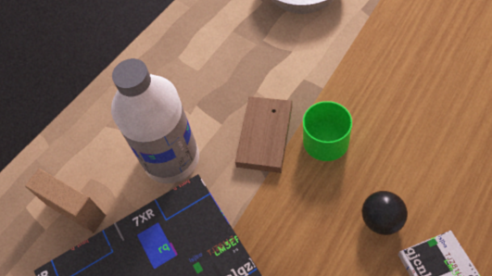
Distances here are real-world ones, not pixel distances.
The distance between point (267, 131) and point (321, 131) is 57 mm.
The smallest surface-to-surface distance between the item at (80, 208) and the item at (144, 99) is 59 mm.
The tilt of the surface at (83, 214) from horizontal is 89°.
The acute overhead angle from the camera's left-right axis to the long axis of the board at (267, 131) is 80°.
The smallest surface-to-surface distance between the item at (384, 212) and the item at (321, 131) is 55 mm.
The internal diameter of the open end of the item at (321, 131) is 45 mm.
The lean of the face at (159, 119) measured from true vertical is 30°.
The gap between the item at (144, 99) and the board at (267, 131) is 42 mm.
